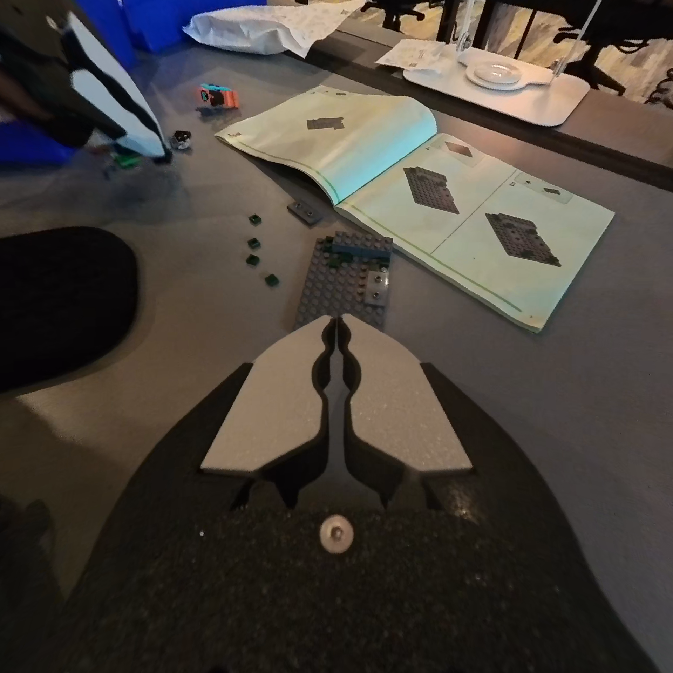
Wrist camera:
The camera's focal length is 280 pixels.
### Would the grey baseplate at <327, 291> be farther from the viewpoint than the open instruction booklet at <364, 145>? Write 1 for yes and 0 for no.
0

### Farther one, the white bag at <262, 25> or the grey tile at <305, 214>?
white bag

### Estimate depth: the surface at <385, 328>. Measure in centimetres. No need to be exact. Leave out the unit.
21

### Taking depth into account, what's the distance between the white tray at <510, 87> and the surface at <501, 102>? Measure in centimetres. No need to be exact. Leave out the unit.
4

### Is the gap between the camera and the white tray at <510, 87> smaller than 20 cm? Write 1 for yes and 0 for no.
0

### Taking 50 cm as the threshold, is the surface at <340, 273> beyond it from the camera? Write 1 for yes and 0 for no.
0

